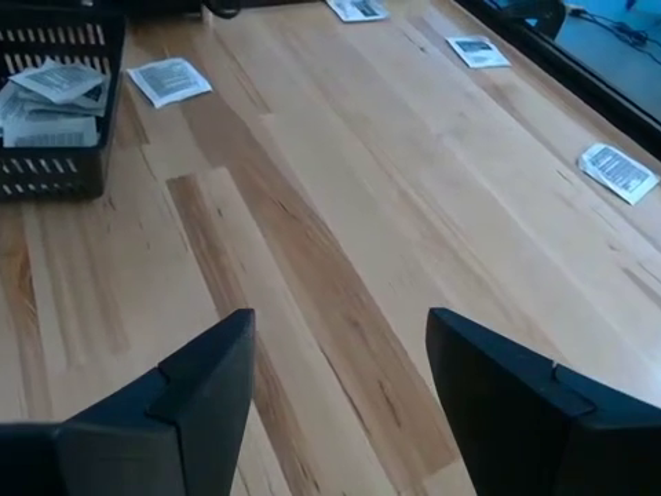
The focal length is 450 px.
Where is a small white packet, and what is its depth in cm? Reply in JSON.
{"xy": [617, 171], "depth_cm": 37.2}
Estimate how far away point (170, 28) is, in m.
0.423
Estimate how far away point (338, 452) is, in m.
0.213
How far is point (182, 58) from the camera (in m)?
0.392
